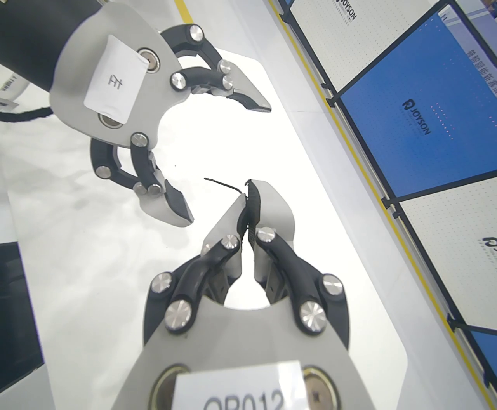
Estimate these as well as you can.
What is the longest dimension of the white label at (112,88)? 3.9 cm
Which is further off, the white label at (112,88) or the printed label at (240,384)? The white label
